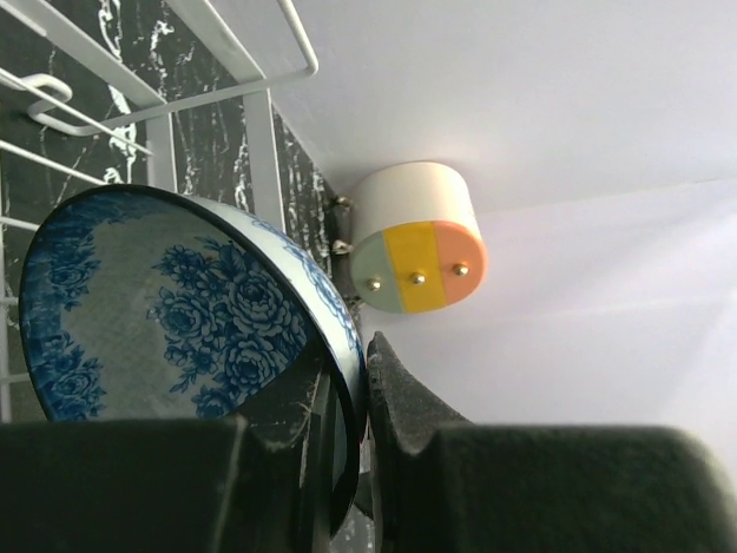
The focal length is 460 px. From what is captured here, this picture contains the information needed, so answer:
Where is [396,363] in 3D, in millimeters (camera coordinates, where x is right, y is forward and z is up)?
(7, 113, -21)

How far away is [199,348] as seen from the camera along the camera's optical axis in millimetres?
167

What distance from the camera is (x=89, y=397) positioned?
16.2 centimetres

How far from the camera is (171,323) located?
0.545 ft

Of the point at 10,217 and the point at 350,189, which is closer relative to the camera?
the point at 10,217

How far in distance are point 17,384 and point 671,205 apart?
43.71 inches

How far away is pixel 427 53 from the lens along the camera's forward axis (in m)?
0.559

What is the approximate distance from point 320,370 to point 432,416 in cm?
3.4

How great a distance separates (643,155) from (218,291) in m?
0.905

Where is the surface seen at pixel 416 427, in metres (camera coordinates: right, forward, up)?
(0.008, 0.074, -0.024)

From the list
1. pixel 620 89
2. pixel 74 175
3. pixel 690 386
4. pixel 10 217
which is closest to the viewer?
pixel 10 217

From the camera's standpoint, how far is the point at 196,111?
38.6 cm

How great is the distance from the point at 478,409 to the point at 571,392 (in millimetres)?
183

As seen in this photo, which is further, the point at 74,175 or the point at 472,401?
the point at 472,401

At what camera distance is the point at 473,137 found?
2.459 ft

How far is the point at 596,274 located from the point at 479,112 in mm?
468

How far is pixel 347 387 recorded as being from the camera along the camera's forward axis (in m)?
0.112

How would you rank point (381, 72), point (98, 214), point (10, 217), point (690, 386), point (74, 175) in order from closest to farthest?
point (98, 214) < point (10, 217) < point (74, 175) < point (381, 72) < point (690, 386)

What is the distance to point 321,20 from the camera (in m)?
0.487

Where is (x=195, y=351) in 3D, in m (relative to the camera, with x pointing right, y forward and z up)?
(-0.064, 0.167, -0.028)

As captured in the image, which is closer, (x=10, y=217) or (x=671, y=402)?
(x=10, y=217)

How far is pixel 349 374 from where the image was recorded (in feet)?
0.377

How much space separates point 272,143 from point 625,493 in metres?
0.223
